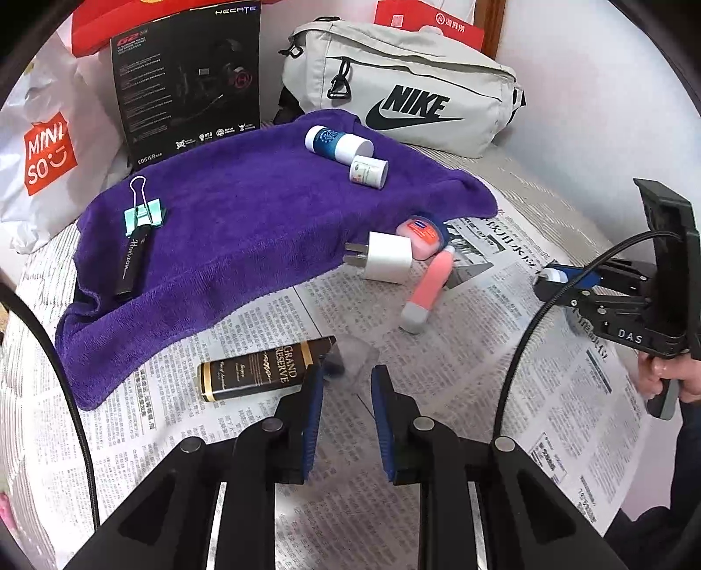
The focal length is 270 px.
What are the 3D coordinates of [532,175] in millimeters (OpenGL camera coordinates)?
(363, 253, -388)

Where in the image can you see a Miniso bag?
(44, 153)

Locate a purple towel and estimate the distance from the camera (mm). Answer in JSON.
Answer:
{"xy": [246, 219], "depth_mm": 205}

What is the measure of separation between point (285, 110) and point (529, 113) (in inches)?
22.40

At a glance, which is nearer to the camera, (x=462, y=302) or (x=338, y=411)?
(x=338, y=411)

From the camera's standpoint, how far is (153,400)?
0.12 metres

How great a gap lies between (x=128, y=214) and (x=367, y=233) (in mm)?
223

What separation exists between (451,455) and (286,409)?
5.5 centimetres

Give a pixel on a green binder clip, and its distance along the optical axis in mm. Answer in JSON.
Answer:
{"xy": [143, 215], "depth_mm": 187}

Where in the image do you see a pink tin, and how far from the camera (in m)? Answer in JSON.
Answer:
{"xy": [421, 236], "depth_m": 0.188}

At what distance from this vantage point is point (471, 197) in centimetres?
22.6

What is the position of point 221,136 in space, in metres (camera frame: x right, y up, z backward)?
(-0.189, 0.254, -0.318)

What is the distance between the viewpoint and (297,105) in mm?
362

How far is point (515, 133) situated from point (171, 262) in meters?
0.76

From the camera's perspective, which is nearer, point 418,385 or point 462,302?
point 418,385

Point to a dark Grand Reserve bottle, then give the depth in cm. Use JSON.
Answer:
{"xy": [262, 368], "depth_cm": 13.1}

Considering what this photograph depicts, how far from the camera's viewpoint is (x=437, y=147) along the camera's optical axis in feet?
1.14

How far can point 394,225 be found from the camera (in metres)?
0.20

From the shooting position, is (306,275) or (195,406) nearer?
(195,406)

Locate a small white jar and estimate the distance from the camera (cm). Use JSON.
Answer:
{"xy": [369, 171], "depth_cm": 22.7}

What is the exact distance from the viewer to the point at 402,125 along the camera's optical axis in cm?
31.5

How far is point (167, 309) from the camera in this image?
12.6 cm

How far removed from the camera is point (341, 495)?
101 mm
